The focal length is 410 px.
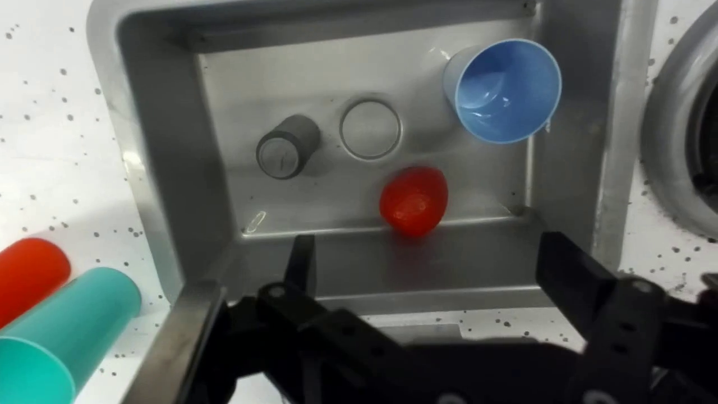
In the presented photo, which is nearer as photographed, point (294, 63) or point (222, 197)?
point (294, 63)

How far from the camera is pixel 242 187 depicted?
0.973 ft

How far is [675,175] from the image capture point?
17.9 cm

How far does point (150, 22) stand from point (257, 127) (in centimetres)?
8.9

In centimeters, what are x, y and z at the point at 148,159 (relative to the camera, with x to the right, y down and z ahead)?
(-11.1, -2.3, 21.9)

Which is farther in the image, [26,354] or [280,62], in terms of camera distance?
[280,62]

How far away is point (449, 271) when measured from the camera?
236 mm

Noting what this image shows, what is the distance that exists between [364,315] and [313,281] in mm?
107

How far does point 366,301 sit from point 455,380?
0.509 feet

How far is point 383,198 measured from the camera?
268mm

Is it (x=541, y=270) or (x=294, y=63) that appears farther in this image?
(x=294, y=63)

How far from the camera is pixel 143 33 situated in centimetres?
21.4

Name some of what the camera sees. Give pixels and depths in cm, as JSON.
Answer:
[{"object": "grey cylinder", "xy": [289, 147], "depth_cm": 22.7}, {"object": "sink", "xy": [577, 157], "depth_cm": 20.6}, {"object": "blue cup", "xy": [510, 92], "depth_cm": 24.2}]

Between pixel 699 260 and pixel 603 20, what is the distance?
127mm

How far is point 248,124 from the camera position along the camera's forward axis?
0.28 m

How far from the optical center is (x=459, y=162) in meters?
0.28

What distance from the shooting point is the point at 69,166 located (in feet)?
0.74

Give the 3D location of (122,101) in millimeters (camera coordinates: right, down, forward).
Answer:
(-118, -50, 206)
